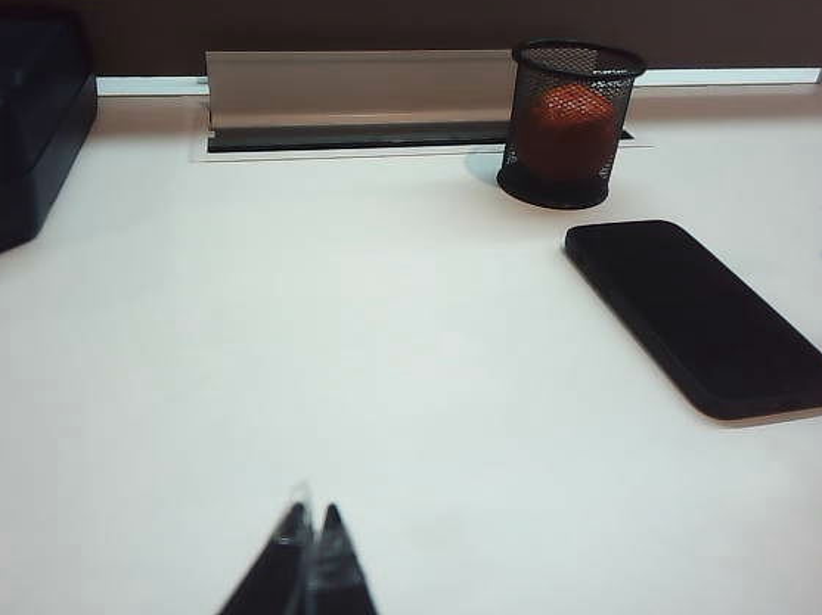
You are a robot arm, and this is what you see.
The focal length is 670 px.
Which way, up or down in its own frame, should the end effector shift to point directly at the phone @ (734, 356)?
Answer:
down
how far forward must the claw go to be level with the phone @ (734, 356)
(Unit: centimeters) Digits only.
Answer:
19.6
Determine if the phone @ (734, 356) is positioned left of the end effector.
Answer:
No
